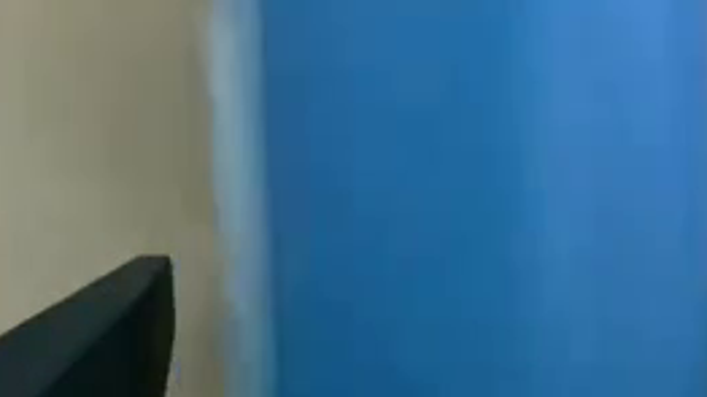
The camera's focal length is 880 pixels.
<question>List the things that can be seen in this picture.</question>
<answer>A large blue surface, a pale vertical strip along its edge, a beige area and a black gripper-like piece are in view.</answer>
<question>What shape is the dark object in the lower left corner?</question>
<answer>It looks like a wedge with a slanted top edge and a blunt tip.</answer>
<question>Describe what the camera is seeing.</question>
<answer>The view is very blurry and close up, with a smooth blue surface filling most of the frame. To its left are a pale vertical strip and a plain beige area. A black piece that is probably part of the gripper pokes in at the lower left.</answer>
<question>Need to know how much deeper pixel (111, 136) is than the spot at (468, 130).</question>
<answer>4.8 cm</answer>
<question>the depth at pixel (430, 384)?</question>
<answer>7.6 cm</answer>
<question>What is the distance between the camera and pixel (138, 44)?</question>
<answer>11.8 cm</answer>
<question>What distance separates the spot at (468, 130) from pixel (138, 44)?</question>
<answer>6.2 cm</answer>
